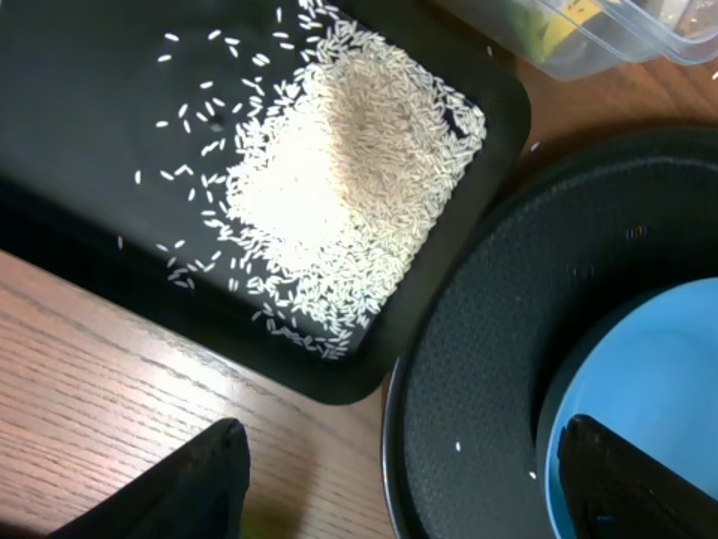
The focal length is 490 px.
Tell me how far the end effector's fingertips are from the shallow black tray @ (x=48, y=92). Reply in plain English.
Answer:
The shallow black tray @ (x=48, y=92) is located 24.9cm from the end effector's fingertips.
